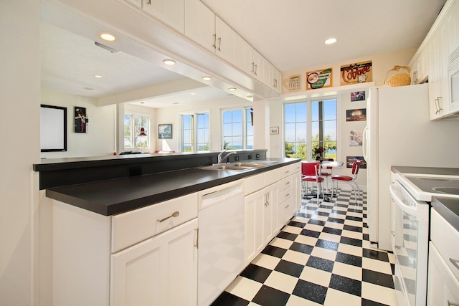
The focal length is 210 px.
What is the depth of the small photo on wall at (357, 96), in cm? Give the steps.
Edge pixels: (350, 96), (365, 95)
True size ≈ 35.8 cm
Apparent size = √((365 - 350)² + (96 - 95)²) = 15 px
Distance from the camera = focal length × true size / apparent size = 210 × 35.8 / 15 = 501.2 cm
